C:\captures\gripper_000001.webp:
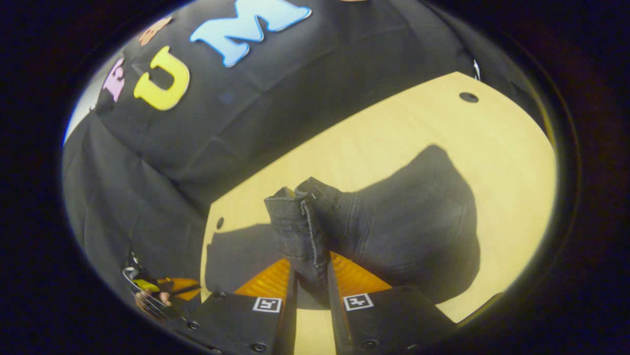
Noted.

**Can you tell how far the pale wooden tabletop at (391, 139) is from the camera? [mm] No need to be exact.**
304 millimeters

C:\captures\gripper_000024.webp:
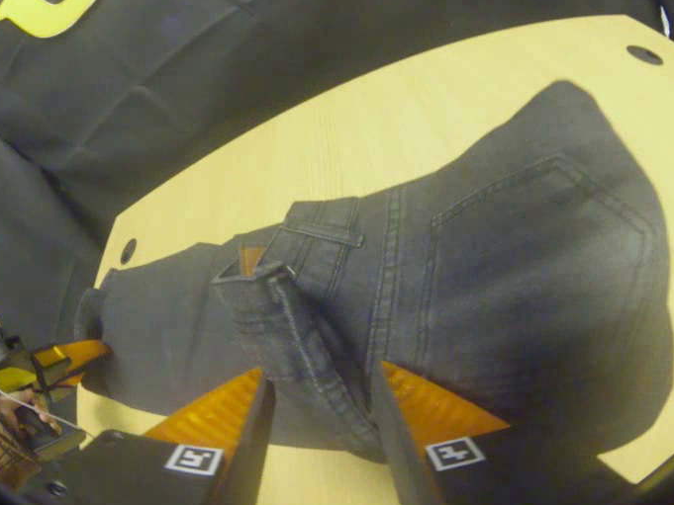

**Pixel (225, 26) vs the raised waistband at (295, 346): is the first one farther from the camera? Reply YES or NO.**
YES

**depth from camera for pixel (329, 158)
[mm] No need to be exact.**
323 millimeters

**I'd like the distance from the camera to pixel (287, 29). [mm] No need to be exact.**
404 millimeters

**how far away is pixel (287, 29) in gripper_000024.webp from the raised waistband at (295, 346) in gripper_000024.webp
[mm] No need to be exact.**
546 millimeters

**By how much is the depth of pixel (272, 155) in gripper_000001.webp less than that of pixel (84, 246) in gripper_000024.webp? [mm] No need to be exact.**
154 millimeters

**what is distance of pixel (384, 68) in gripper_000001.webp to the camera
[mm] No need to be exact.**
422 millimeters

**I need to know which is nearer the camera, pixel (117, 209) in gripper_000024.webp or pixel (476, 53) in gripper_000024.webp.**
pixel (476, 53) in gripper_000024.webp

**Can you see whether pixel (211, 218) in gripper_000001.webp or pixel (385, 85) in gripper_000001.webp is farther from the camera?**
pixel (211, 218) in gripper_000001.webp

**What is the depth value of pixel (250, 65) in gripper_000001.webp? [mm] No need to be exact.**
393 millimeters

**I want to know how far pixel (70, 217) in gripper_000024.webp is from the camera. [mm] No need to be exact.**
761 millimeters

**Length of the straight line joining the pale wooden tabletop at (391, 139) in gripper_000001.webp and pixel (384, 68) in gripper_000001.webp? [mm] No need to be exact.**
372 millimeters

